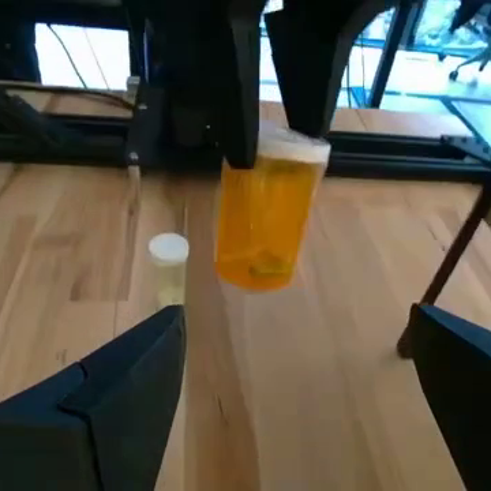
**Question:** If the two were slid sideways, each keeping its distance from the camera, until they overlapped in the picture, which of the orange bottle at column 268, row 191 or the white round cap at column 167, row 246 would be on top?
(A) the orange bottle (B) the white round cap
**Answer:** (A) the orange bottle

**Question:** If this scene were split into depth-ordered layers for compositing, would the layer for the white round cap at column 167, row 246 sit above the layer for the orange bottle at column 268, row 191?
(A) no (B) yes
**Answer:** (A) no

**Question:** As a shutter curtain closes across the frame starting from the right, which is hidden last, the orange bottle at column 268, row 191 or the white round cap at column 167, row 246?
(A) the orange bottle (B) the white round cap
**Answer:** (B) the white round cap

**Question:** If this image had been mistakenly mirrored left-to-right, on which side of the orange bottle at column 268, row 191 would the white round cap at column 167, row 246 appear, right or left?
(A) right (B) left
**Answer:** (A) right

